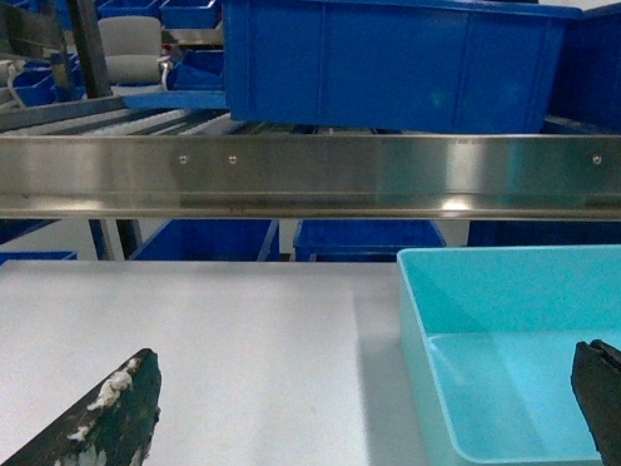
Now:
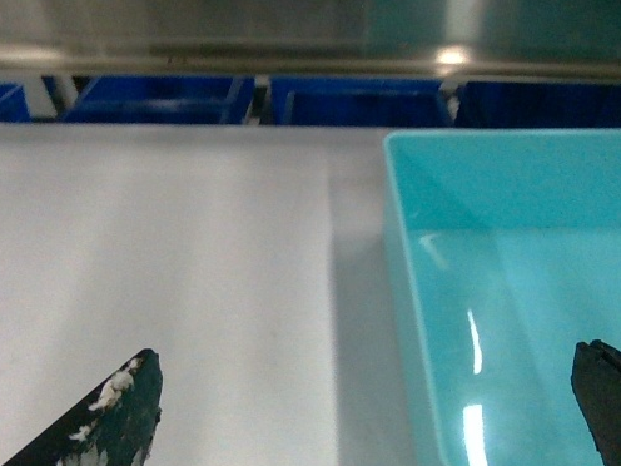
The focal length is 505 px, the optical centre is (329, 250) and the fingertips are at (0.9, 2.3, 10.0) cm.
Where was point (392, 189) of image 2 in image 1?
[408, 292]
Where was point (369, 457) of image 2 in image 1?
out of view
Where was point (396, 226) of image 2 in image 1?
[413, 319]
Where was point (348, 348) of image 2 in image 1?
[376, 421]
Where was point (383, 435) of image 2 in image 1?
out of view
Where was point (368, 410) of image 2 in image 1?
out of view
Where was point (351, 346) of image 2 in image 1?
[378, 419]
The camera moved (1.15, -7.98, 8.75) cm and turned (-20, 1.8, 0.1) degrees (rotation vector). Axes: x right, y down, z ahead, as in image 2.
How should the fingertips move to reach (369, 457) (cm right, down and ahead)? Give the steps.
Same point in image 1: out of view, so can't triangulate
Depth ≈ 30.5 cm
Right of the camera = (x - centre x) × depth / focal length = (369 - 329) × 30.5 / 505 = 2.4 cm
Down from the camera = (y - centre y) × depth / focal length = (457 - 250) × 30.5 / 505 = 12.5 cm
From the fingertips = (right, down, depth) - fingertips = (2.4, 12.5, 30.5) - (0.9, 2.3, 10.0) = (1.5, 10.2, 20.5) cm
Between the fingers? no
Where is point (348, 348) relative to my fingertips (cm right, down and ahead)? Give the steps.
Same point in image 1: (376, 421)
Lens distortion: small
Without the rotation = (376, 421) rotated by (20, -1.8, -0.1) degrees = (358, 238)
Parallax in y = 238 - 348 = -110 px
Pixels from centre = 238 - 250 = -12 px
Depth = (focal length × move down - pixels from centre × move ahead) / parallax = (505 × (-7.98) - (-12) × 8.75) / (-110) = (-4029.9 - (-105)) / (-110) = -3924.9 / (-110) = 35.7 cm
Right of the camera = (x - centre x) × depth / focal length = (348 - 329) × 35.7 / 505 = 1.3 cm
Down from the camera = (y - centre y) × depth / focal length = (348 - 250) × 35.7 / 505 = 6.9 cm
From the fingertips = (right, down, depth) - fingertips = (1.3, 6.9, 35.7) - (0.9, 2.3, 10.0) = (0.4, 4.6, 25.7) cm
Between the fingers? no
